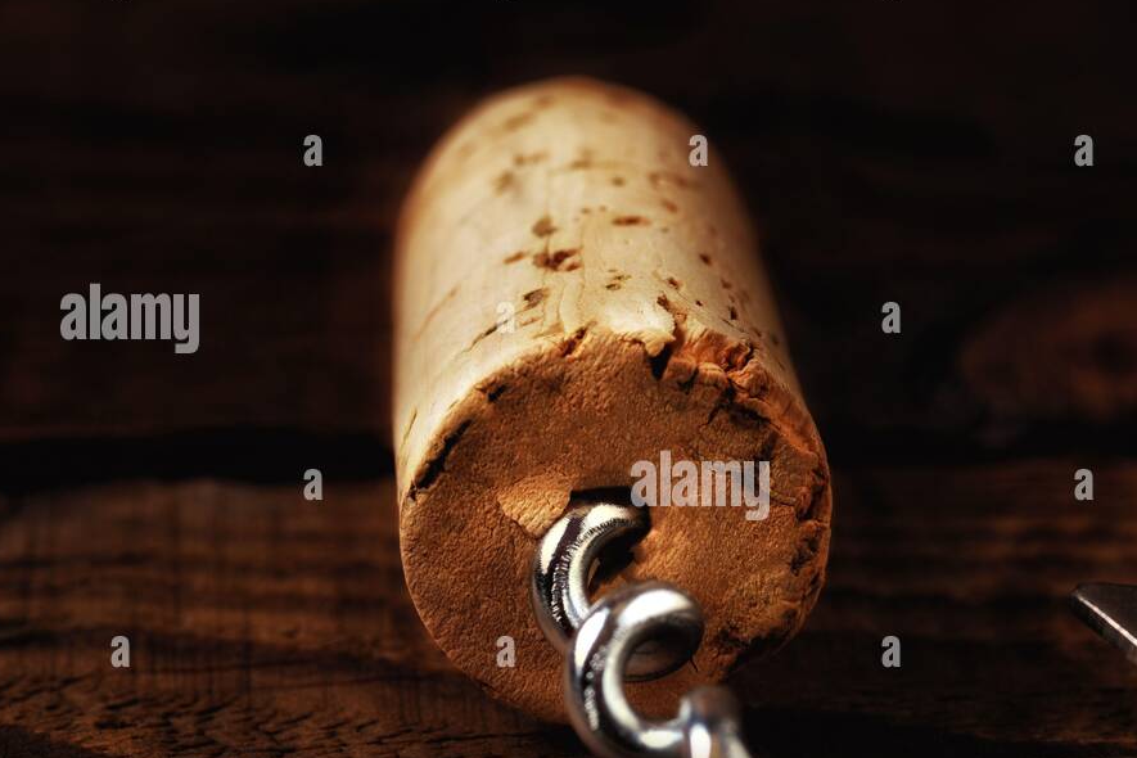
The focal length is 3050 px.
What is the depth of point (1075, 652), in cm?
19.3
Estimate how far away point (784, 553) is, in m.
0.178
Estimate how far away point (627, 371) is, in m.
0.173
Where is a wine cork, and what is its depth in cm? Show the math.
Location: (594, 386)
Edge pixels: (538, 85), (654, 711)
Size in pixels = √((654 - 538)² + (711 - 85)²) = 637 px
Real size ≈ 3.7 cm
Distance = focal length · real size / size in pixels = 3050 · 3.7 / 637 = 17.7 cm
